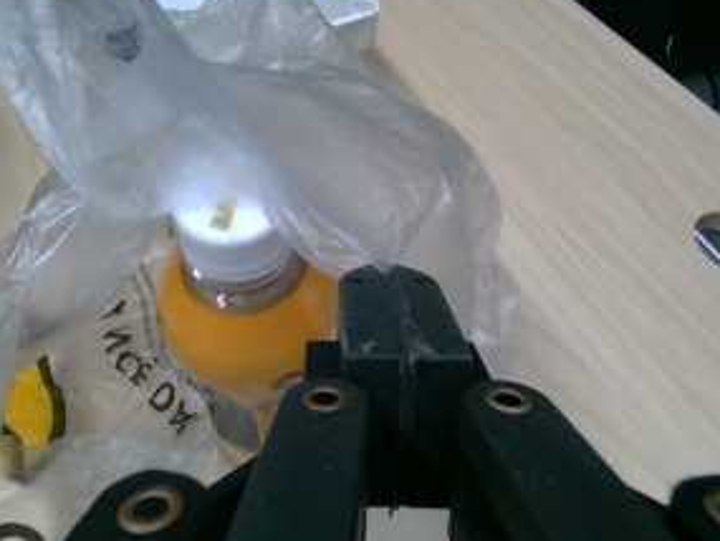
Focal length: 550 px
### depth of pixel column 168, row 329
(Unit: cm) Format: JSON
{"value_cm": 15.7}

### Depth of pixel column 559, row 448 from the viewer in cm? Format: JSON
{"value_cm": 6.2}

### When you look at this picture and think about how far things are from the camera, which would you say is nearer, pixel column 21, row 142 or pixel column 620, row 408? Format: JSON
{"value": "pixel column 620, row 408"}

